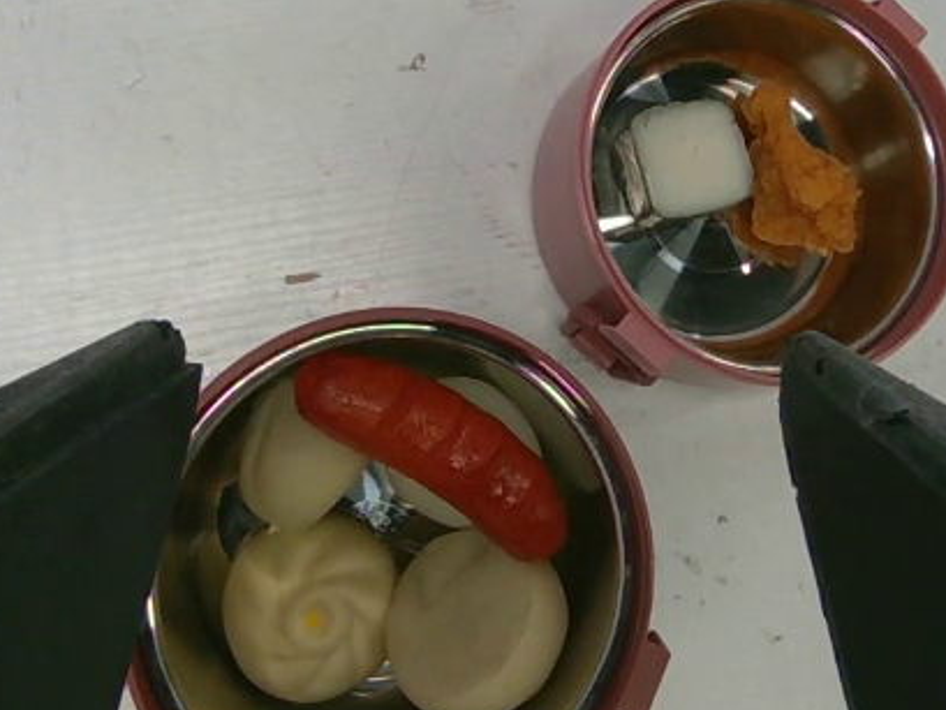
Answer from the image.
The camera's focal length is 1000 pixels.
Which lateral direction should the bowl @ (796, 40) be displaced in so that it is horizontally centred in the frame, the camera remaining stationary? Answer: left
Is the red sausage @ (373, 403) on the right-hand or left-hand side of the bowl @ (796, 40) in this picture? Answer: left
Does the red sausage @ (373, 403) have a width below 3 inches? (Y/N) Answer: Y
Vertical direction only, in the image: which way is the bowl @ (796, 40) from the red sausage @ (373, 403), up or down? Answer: up
